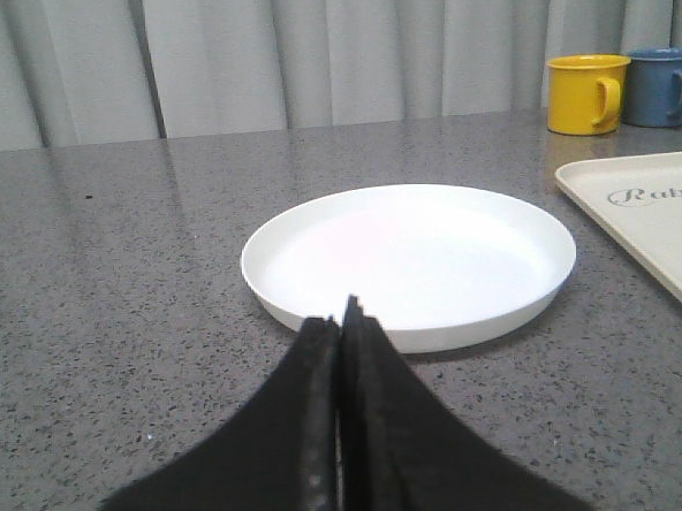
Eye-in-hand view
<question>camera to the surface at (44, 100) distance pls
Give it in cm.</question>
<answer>69.2 cm, roughly.</answer>
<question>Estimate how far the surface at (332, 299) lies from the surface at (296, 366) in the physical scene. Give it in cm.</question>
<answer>It's about 21.5 cm.</answer>
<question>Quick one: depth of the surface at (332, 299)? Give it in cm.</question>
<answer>Somewhere near 31.1 cm.</answer>
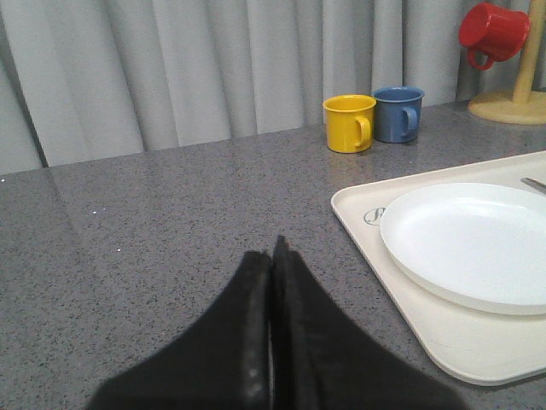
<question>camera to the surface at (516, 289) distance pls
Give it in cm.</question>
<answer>34.7 cm, roughly.</answer>
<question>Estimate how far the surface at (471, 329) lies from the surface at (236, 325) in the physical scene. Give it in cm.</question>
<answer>It's about 29.7 cm.</answer>
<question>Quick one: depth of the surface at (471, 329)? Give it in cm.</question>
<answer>Somewhere near 31.7 cm.</answer>
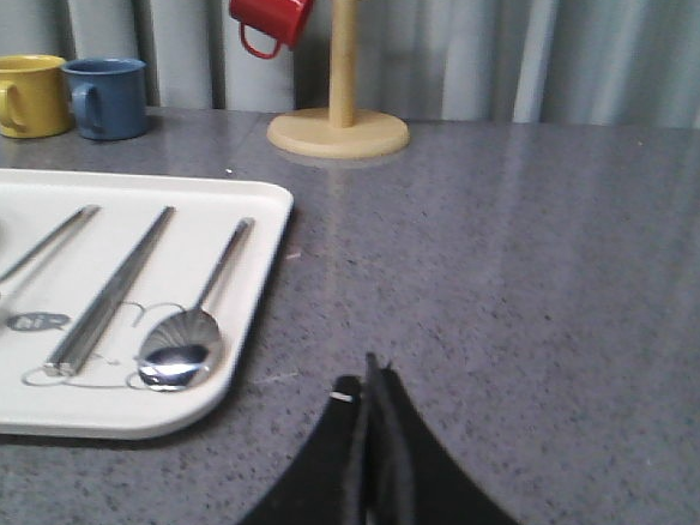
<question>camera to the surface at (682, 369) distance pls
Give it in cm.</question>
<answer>29.6 cm, roughly.</answer>
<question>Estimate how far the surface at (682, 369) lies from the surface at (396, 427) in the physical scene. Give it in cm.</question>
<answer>It's about 26.2 cm.</answer>
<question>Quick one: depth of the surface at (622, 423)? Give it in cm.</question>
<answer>Somewhere near 26.2 cm.</answer>
